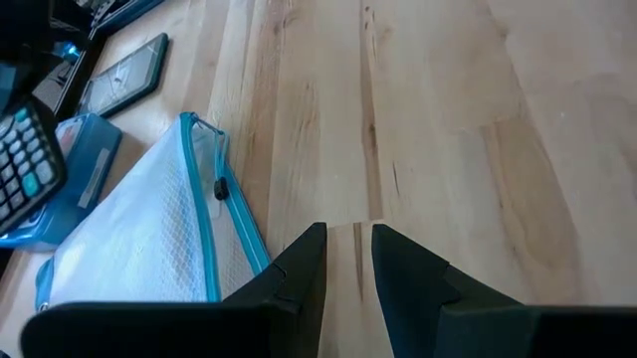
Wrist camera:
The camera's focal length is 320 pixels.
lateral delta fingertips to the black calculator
left: 32.1 cm
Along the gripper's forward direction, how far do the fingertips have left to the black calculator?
about 23.2 cm
